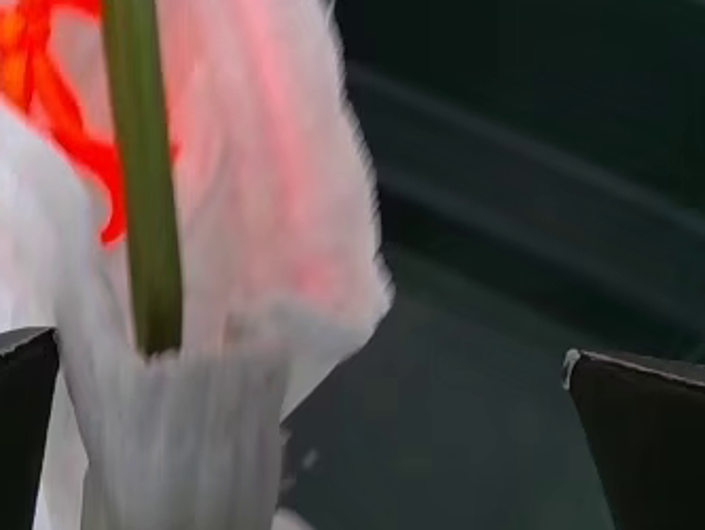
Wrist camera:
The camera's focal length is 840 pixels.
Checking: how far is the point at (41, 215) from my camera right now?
Roughly 9.3 centimetres from the viewpoint.

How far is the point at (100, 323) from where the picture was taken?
Around 8.8 centimetres.

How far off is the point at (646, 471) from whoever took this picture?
Close to 9.1 centimetres.

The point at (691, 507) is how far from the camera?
Its depth is about 8.2 centimetres.

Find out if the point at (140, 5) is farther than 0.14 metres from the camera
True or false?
False

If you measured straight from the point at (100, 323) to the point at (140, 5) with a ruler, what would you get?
3.9 centimetres or so.

